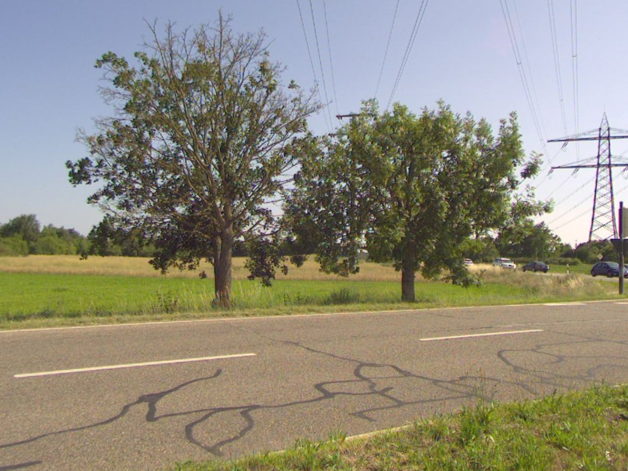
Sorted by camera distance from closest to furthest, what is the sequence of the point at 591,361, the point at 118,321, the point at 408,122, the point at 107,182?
the point at 591,361, the point at 118,321, the point at 107,182, the point at 408,122

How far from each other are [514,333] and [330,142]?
8.18 metres

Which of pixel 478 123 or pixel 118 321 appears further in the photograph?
pixel 478 123

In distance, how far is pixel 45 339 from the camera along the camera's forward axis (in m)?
7.94

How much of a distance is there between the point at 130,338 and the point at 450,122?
1212 centimetres

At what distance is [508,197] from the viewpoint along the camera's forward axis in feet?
61.5

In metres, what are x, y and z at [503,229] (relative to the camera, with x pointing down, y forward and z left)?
(-0.17, 18.56, -5.71)

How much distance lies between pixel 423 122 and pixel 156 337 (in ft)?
35.6

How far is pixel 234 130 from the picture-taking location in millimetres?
14124

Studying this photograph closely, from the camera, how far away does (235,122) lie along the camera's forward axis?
13.9 metres

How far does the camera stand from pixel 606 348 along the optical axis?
8781mm

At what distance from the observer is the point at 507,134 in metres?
17.2

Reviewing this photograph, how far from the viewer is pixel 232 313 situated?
11.4 m

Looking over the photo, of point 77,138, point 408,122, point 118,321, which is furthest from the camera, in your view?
point 408,122

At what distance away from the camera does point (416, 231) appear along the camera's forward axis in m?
17.0

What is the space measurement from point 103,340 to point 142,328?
1158mm

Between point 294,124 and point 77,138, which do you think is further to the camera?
point 294,124

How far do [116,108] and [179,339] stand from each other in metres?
5.71

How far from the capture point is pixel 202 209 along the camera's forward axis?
1369 centimetres

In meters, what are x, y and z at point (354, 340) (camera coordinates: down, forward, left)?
(1.47, 8.64, -0.57)

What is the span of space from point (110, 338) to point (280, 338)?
2.46 m

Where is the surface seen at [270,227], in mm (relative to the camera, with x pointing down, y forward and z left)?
(-190, 15585, 1181)

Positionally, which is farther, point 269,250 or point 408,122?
point 408,122
